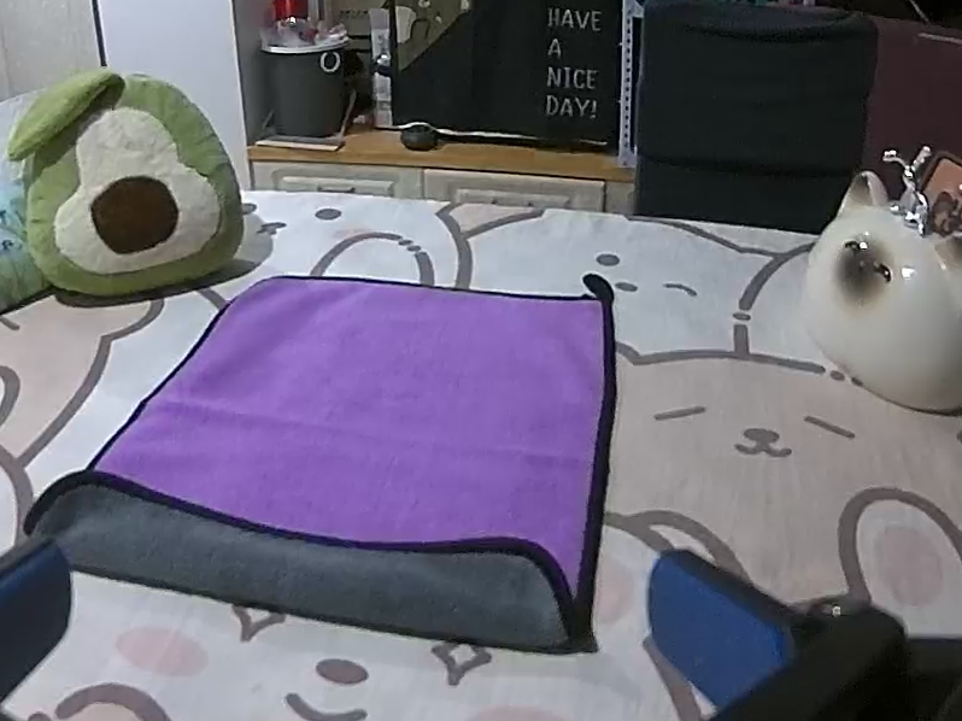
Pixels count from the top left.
the green avocado plush at x=132, y=177 est. width = 17 cm
the white cat-shaped ceramic at x=908, y=314 z distance from camera = 51 cm
